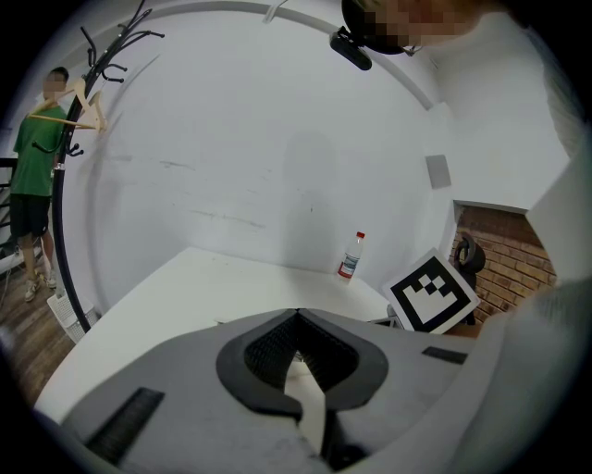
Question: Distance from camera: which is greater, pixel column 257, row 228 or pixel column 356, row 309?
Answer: Pixel column 257, row 228

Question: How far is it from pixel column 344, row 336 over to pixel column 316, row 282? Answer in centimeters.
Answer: 48.8 centimetres

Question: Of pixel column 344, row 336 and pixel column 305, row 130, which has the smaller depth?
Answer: Pixel column 344, row 336

